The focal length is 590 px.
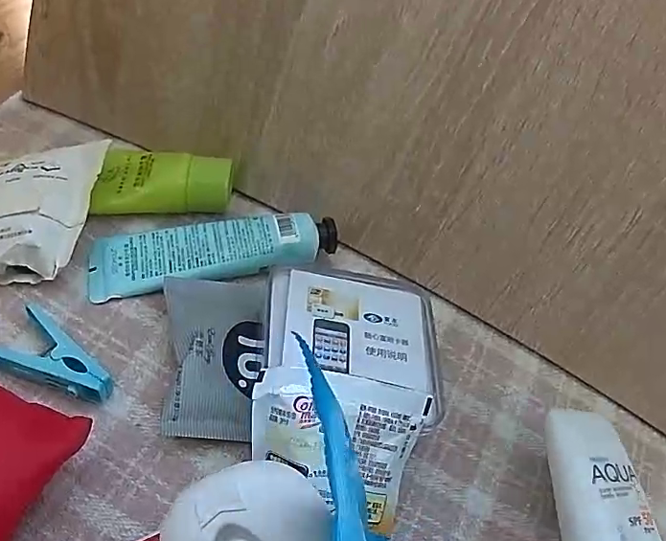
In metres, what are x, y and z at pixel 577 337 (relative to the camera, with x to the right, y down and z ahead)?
(0.113, 0.027, 0.255)

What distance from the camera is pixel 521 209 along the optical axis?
24.0 centimetres

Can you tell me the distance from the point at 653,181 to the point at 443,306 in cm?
11.4

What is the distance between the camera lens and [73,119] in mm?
316

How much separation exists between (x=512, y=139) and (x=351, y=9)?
0.09m

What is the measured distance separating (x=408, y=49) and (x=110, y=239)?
152mm

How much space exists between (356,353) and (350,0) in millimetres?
146

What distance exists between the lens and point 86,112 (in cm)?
30.9

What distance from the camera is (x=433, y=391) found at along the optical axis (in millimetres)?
214

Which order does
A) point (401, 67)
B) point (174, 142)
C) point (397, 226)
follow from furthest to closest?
point (174, 142), point (397, 226), point (401, 67)

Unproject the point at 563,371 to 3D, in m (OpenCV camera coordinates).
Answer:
(0.112, 0.045, 0.267)

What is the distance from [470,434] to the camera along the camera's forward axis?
0.23m

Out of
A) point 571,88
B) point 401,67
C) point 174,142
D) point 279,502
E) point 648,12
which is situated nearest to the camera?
point 279,502

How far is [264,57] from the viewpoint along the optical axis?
0.26 meters

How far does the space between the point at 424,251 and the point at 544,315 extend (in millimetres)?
63

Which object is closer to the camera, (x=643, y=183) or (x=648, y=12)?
(x=648, y=12)

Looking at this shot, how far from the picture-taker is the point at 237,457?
0.20 metres

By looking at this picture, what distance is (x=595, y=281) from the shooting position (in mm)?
240

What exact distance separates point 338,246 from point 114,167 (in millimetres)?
117

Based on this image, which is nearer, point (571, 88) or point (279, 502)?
point (279, 502)

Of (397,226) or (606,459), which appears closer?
(606,459)

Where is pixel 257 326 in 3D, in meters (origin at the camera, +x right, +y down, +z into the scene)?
(-0.030, 0.022, 0.236)

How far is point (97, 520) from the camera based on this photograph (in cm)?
17.7
